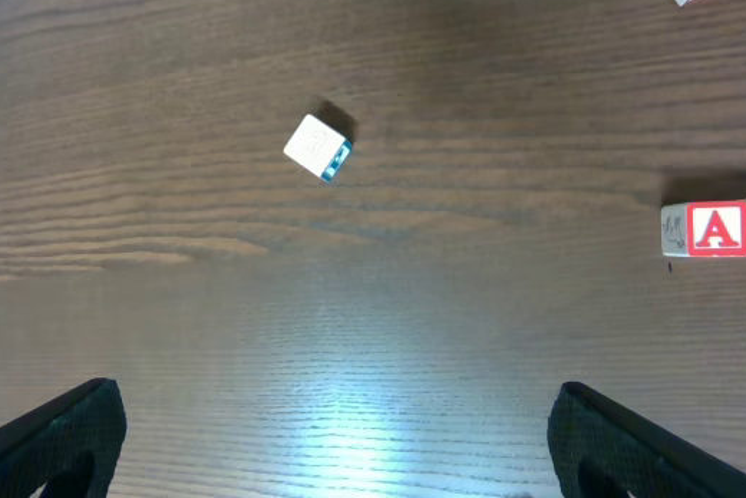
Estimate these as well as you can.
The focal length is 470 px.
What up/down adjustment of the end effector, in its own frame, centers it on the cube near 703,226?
down by 3.1 cm

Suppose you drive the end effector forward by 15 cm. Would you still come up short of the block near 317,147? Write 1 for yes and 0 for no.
1

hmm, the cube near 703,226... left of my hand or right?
right

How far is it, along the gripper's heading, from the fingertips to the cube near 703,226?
15.8 cm

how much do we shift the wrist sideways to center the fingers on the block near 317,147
left by 0.9 cm

